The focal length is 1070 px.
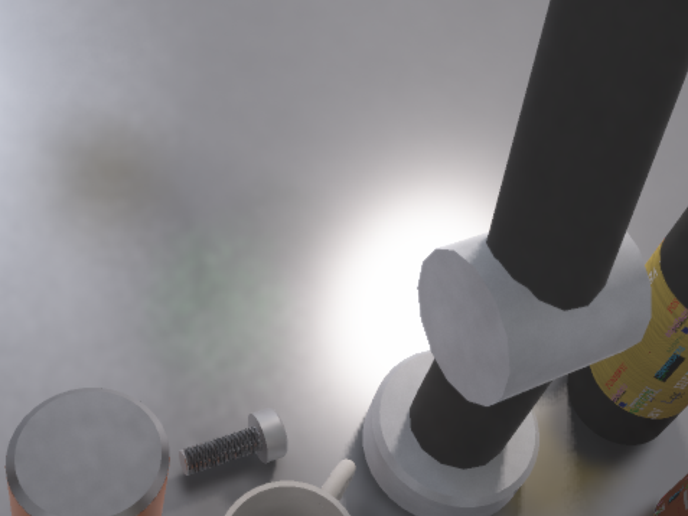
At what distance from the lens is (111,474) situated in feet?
1.68

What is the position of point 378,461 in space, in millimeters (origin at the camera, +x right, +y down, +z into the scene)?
(21, 121, 638)

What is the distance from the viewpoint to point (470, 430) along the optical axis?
1.945 feet

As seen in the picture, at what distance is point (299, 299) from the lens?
72.1cm

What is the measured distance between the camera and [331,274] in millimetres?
737

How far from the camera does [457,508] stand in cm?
62.3

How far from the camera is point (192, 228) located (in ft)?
2.42

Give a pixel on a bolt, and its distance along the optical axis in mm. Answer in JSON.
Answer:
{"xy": [240, 443], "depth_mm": 630}

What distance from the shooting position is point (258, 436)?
0.63 meters

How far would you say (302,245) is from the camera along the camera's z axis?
2.448 feet
